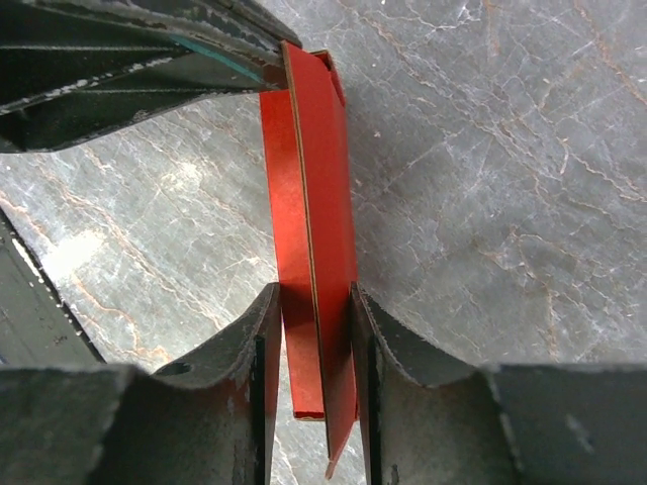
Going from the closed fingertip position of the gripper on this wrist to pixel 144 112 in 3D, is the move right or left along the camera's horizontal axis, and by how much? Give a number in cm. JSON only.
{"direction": "left", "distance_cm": 4.8}

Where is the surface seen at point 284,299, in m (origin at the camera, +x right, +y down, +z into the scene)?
(-0.013, 0.020, 0.141)

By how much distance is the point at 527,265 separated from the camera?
20.4 centimetres

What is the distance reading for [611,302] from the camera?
0.660ft

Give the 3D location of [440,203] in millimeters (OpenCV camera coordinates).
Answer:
(61, -20, 204)

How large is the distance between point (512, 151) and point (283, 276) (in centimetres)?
13.4

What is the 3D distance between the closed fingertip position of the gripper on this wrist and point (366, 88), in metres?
0.111

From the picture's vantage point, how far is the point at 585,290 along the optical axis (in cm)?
20.2

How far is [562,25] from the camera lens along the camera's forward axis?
0.595ft

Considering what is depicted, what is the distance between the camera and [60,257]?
0.798 ft

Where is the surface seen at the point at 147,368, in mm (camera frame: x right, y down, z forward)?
(-111, 79, 249)

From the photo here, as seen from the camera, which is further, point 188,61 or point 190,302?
point 190,302

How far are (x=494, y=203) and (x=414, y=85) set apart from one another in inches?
2.83

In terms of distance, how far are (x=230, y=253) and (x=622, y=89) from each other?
0.695ft

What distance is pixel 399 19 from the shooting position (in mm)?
191

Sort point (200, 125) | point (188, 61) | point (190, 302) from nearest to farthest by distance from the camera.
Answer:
point (188, 61), point (200, 125), point (190, 302)

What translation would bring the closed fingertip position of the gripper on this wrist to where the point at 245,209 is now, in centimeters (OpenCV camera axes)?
(-4.0, -3.7, 7.1)

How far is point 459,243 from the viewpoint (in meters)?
0.207

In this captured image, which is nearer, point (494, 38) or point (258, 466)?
point (258, 466)

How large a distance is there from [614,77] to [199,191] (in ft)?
0.703

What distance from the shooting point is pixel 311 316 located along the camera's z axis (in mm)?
137

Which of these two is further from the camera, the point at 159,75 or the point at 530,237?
the point at 530,237

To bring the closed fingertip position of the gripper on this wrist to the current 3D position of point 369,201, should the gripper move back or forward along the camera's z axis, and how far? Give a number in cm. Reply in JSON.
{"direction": "forward", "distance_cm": 6.0}

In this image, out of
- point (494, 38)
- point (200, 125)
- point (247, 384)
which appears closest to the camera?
point (247, 384)

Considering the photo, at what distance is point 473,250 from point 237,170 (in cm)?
13.4

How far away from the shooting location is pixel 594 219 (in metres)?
0.195

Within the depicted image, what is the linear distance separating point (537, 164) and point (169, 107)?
17.1cm
